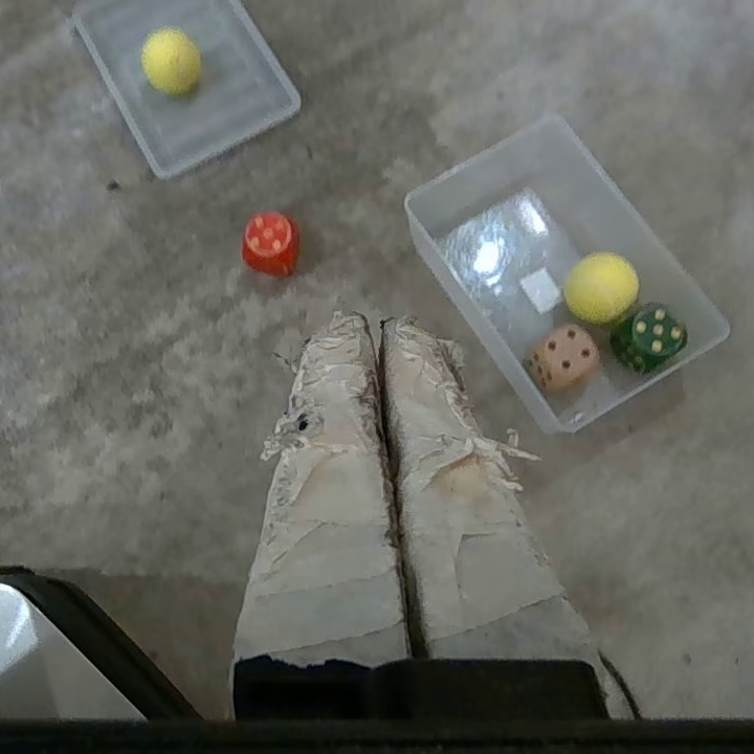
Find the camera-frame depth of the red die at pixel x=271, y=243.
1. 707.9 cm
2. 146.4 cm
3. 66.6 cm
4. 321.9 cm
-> 3. 66.6 cm
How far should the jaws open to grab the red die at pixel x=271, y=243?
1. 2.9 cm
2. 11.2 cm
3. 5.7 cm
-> 3. 5.7 cm
